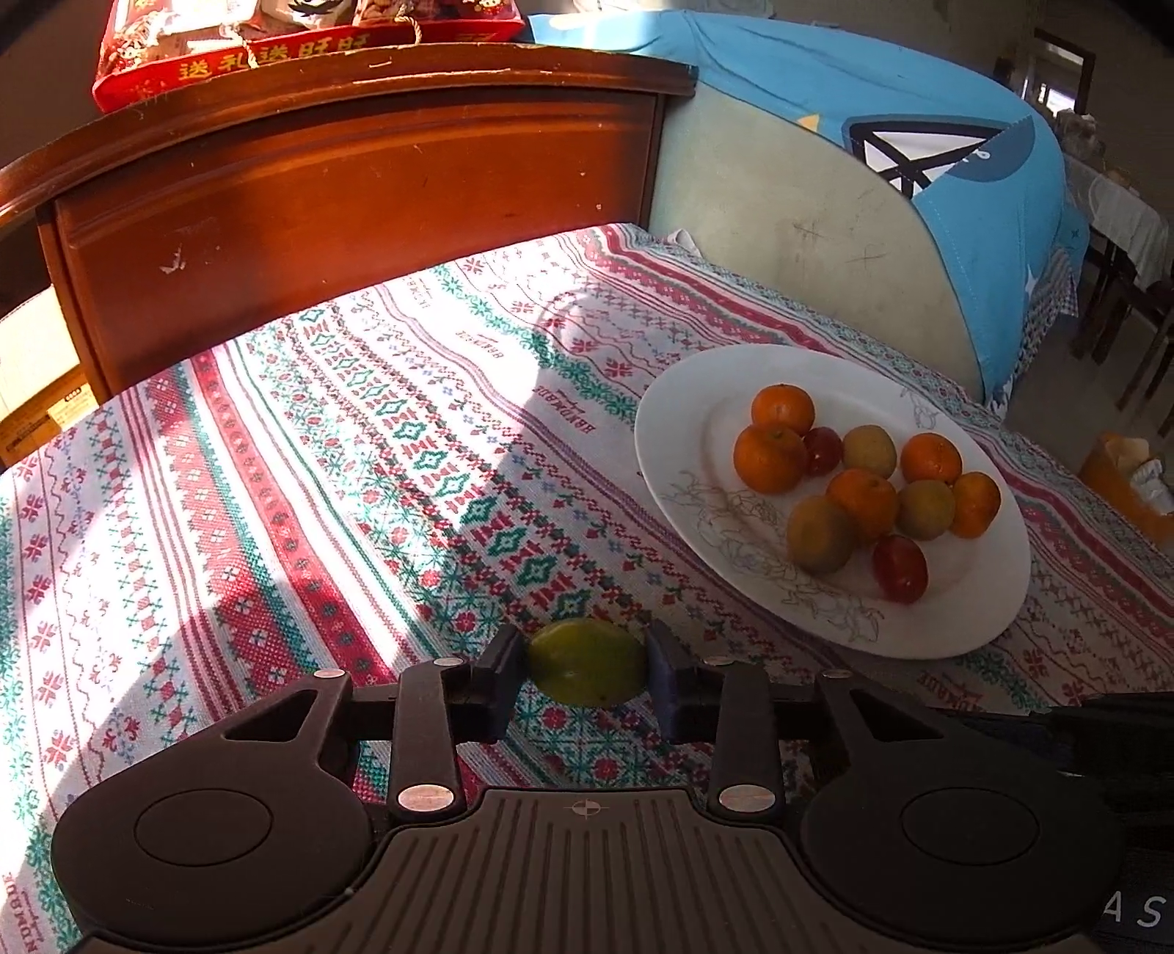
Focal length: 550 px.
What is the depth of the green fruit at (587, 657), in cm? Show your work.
Physical size ≈ 2.3 cm
Edge pixels: (587, 618), (587, 707)
Size in the image = 707 - 618 = 89 px
Depth = focal length * physical size / size in the image = 550 * 2.3 / 89 = 14.2 cm
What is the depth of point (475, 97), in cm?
26.5
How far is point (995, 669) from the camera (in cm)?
16.5
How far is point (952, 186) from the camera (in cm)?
24.7
